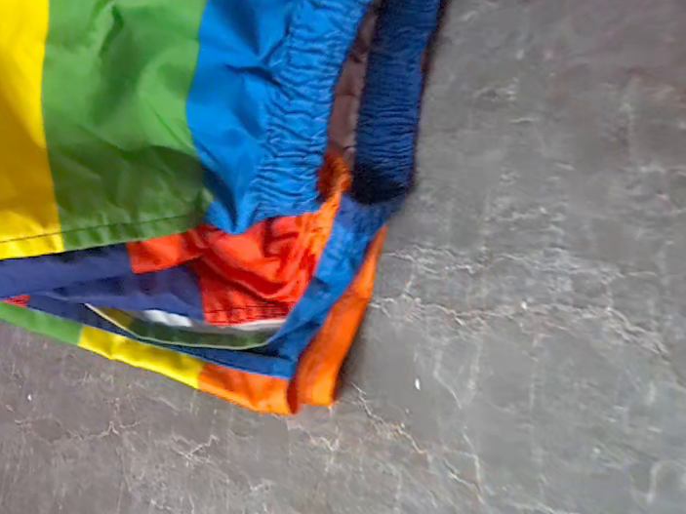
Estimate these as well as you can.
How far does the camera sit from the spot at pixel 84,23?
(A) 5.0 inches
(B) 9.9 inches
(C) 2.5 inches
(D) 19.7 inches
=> (B) 9.9 inches
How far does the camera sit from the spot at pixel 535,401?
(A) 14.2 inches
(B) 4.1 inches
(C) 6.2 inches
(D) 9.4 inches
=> (D) 9.4 inches
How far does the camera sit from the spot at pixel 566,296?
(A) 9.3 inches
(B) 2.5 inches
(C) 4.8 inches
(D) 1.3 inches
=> (A) 9.3 inches
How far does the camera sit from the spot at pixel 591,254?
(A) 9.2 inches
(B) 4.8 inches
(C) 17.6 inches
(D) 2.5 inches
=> (A) 9.2 inches
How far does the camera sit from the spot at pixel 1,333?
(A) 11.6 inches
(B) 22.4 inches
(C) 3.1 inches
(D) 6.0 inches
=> (B) 22.4 inches
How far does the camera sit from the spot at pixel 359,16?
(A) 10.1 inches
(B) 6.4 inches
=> (A) 10.1 inches
